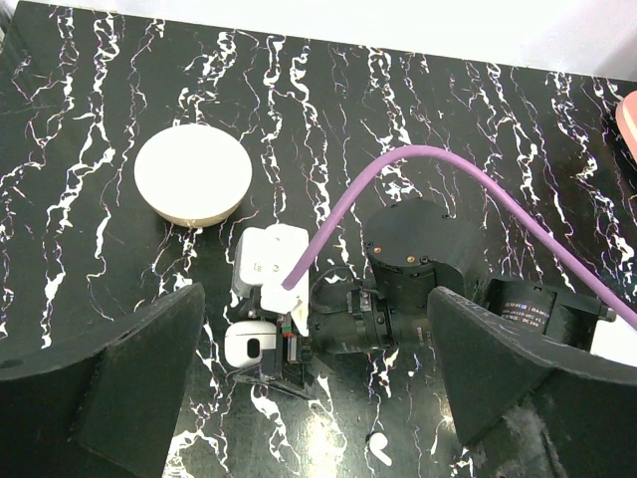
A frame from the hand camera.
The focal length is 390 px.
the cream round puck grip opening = 11.7 cm.
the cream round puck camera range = 40.0 cm.
